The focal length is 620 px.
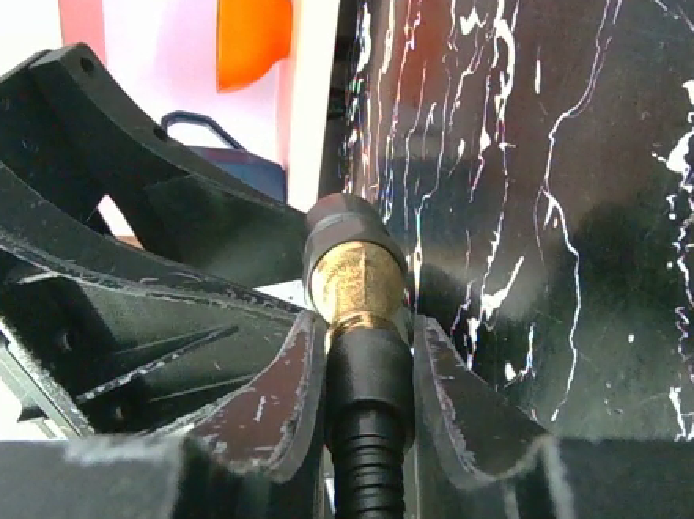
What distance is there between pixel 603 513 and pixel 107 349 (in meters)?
0.18

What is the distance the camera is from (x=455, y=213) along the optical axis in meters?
0.25

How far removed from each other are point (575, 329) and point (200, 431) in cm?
11.6

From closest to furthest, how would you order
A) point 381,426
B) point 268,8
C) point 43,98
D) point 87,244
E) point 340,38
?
1. point 381,426
2. point 87,244
3. point 43,98
4. point 340,38
5. point 268,8

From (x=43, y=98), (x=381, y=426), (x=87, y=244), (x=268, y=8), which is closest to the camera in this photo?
(x=381, y=426)

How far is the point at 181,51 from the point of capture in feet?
2.05

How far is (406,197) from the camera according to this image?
12.09 inches

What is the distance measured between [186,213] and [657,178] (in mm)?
155

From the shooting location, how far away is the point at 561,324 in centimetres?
17.3

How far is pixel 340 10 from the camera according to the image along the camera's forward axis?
410mm

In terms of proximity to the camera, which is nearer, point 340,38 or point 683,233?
point 683,233

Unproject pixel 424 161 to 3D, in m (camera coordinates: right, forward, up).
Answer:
(0.036, 0.284, 0.046)

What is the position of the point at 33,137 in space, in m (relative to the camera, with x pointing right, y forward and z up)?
(-0.097, 0.195, 0.038)

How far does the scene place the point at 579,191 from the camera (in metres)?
0.16

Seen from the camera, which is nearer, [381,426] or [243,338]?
[381,426]

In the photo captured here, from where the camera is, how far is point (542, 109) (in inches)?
7.16

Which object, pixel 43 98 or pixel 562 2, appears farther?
pixel 43 98

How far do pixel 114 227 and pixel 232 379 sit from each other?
0.09 metres

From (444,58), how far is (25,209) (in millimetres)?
172

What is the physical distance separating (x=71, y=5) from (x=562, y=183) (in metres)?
0.35

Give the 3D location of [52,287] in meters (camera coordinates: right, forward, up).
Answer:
(-0.080, 0.173, -0.007)

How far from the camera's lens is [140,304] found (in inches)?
6.96

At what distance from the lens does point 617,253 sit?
0.15m
